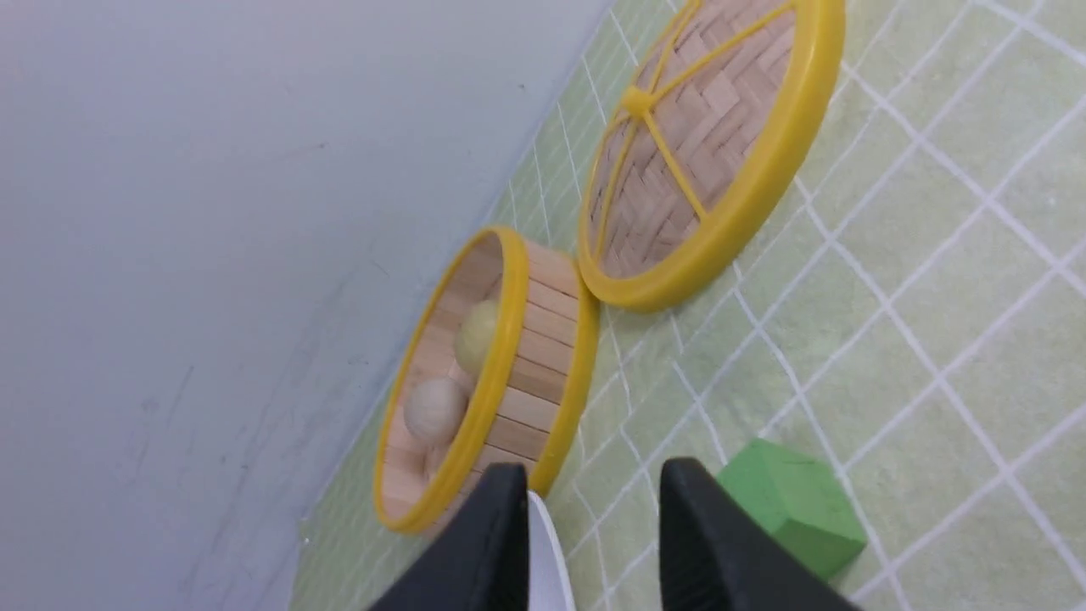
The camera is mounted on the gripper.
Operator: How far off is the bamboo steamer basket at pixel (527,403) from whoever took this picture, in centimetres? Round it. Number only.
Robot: 46
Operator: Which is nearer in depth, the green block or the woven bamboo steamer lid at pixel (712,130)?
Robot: green block
